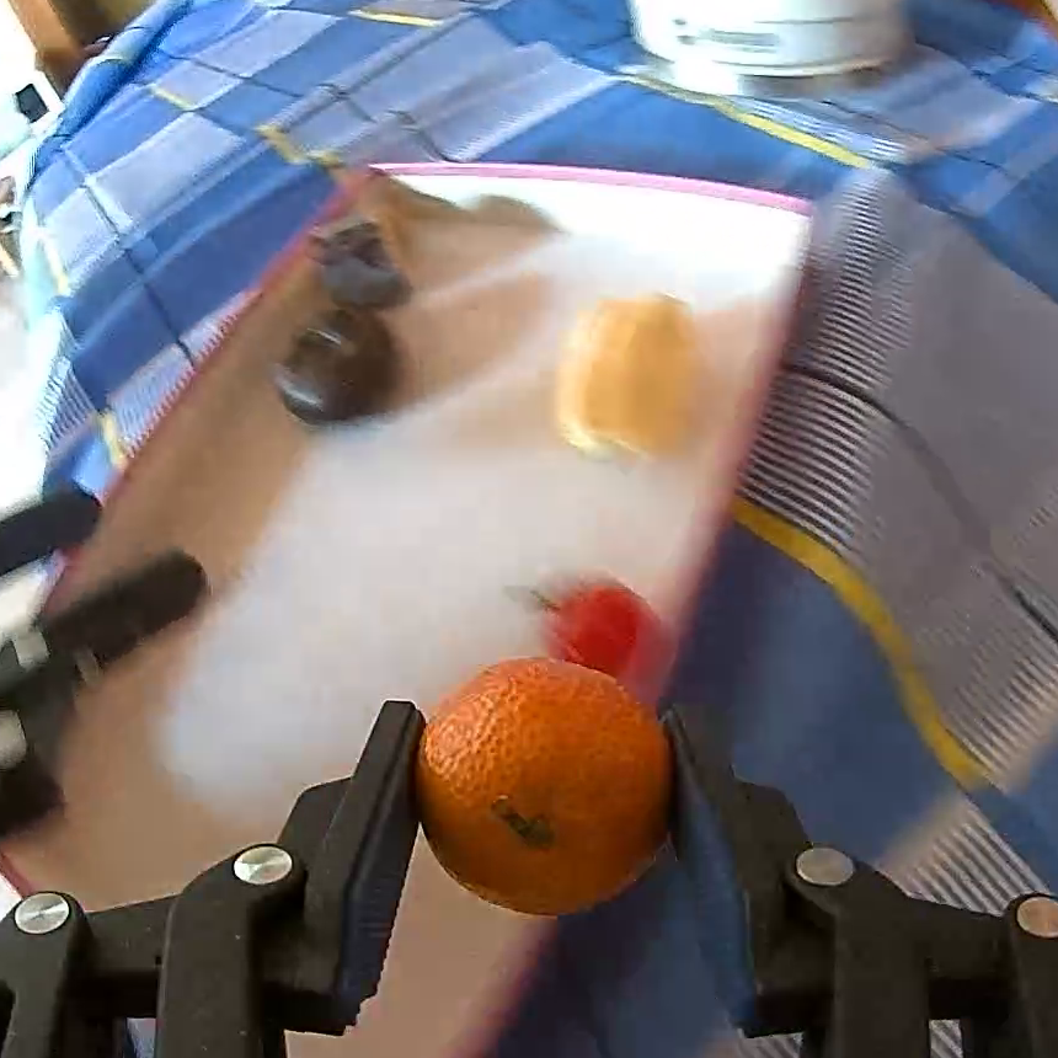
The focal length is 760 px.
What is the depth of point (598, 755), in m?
0.10
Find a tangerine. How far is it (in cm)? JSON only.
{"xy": [540, 774], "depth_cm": 9.5}
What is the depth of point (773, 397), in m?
0.22
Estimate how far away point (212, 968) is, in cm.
6.0
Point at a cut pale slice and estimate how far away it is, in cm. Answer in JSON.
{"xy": [629, 357], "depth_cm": 21.0}
